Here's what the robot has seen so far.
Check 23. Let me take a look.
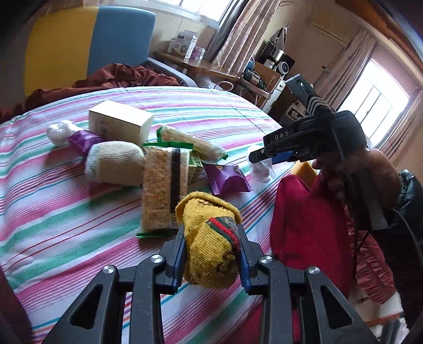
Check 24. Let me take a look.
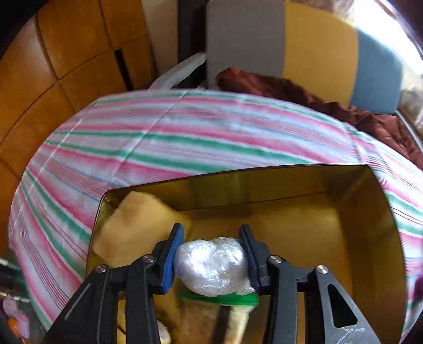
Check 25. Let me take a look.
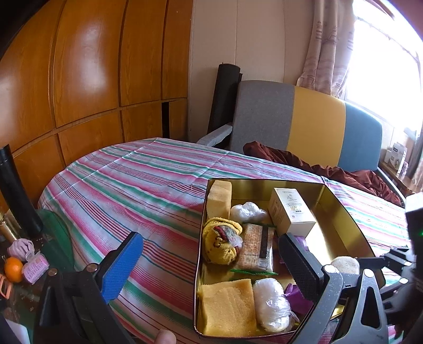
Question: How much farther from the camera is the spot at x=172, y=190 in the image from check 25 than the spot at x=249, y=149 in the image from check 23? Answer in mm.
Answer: 72

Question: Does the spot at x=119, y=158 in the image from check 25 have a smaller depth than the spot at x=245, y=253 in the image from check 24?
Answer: no

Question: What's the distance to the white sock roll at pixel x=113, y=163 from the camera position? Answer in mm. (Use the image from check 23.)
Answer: 156

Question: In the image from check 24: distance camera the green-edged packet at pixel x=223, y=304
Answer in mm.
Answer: 98

